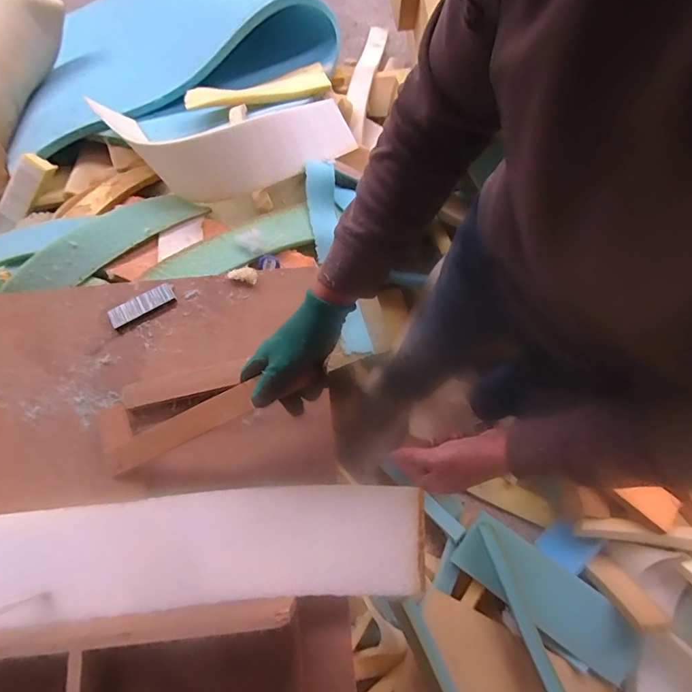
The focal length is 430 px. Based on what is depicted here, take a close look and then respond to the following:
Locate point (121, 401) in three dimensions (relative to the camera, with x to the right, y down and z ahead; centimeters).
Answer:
(-32.7, 8.1, 62.0)

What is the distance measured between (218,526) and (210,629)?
125 mm

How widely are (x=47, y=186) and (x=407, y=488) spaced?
1.492 m

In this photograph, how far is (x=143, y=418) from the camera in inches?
23.83

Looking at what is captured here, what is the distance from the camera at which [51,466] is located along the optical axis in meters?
0.587

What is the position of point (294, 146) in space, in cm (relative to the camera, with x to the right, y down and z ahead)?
(-14.8, -56.4, 121.1)

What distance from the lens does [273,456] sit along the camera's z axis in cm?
60.8

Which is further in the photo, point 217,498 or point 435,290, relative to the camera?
point 435,290

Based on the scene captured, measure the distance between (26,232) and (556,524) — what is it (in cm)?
177.7

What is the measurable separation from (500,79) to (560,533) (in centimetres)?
136.7

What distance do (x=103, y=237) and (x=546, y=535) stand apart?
59.05 inches

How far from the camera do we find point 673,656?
1137mm

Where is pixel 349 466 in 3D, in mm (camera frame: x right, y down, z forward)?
(9, 368, 1321)

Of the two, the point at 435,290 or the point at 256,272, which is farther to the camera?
the point at 435,290

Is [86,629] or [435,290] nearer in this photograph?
[86,629]

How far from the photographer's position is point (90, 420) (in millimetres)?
620

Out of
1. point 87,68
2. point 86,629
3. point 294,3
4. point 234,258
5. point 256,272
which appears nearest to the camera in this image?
point 86,629

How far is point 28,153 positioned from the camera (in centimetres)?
135.7

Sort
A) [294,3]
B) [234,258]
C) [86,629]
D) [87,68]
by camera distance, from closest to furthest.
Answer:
1. [86,629]
2. [234,258]
3. [294,3]
4. [87,68]

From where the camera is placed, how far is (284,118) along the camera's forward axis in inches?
45.77

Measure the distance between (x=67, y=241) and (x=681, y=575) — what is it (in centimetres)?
181.7

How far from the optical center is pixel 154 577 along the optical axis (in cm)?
55.4

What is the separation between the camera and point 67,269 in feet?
3.624
